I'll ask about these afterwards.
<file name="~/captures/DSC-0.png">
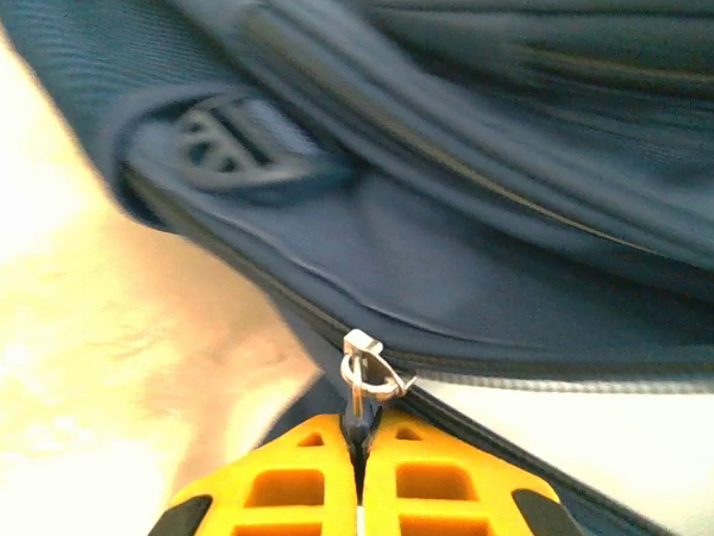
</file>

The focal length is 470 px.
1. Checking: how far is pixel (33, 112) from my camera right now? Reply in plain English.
200 millimeters from the camera.
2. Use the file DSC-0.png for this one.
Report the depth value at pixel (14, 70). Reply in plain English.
I'd say 202 millimeters.
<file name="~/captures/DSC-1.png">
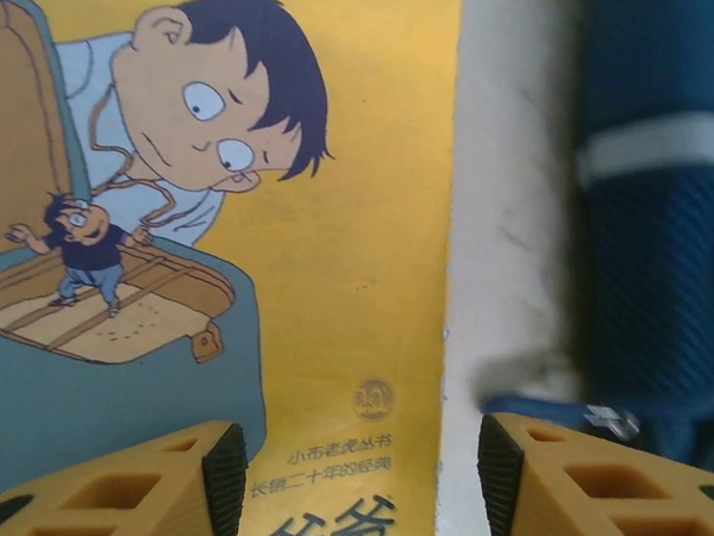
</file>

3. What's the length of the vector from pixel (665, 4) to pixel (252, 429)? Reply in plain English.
About 145 millimeters.
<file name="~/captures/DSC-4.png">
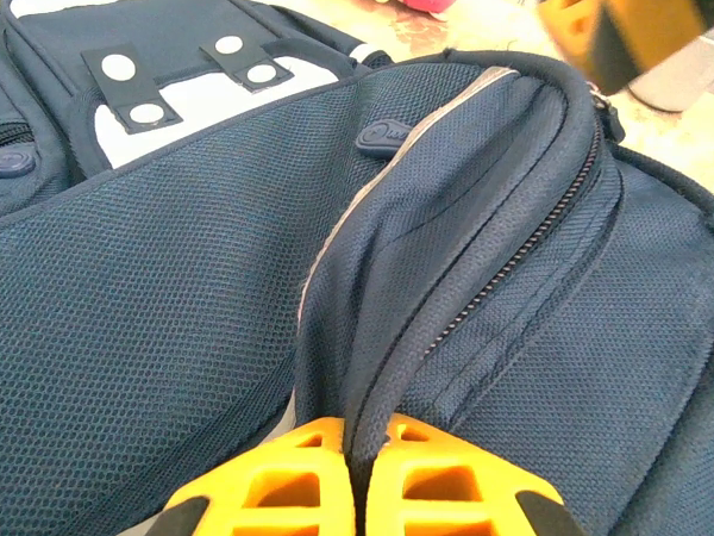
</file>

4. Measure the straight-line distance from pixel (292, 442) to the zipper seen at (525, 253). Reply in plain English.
Approximately 59 millimeters.
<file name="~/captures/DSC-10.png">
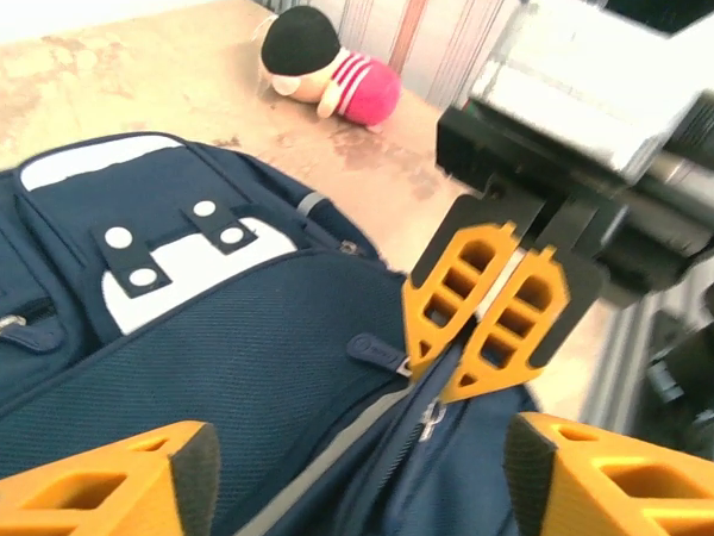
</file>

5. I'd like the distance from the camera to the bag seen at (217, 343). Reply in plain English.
239 millimeters from the camera.
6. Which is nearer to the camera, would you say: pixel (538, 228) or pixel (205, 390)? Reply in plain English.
Pixel (538, 228) is the nearer one.
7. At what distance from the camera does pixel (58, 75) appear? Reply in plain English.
Maybe 499 millimeters.
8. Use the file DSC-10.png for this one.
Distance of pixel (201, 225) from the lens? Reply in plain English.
Estimated at 310 millimeters.
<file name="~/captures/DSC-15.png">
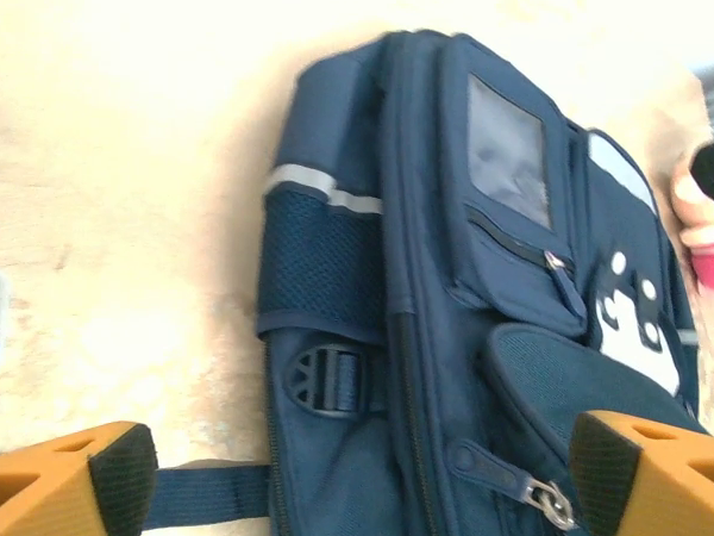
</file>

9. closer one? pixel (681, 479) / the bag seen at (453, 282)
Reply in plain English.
Pixel (681, 479).
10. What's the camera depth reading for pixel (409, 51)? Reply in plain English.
Approximately 259 millimeters.
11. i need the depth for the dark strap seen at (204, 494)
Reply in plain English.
Approximately 216 millimeters.
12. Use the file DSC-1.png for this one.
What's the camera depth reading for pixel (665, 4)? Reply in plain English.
Depth: 116 millimeters.
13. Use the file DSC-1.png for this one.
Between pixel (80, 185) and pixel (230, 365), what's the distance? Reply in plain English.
47 millimeters
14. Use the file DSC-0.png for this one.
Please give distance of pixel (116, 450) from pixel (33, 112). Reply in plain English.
~149 millimeters
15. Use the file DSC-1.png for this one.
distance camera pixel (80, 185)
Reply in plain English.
About 89 millimeters.
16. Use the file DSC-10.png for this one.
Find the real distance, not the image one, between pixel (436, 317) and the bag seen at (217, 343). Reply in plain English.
About 124 millimeters, straight-line.
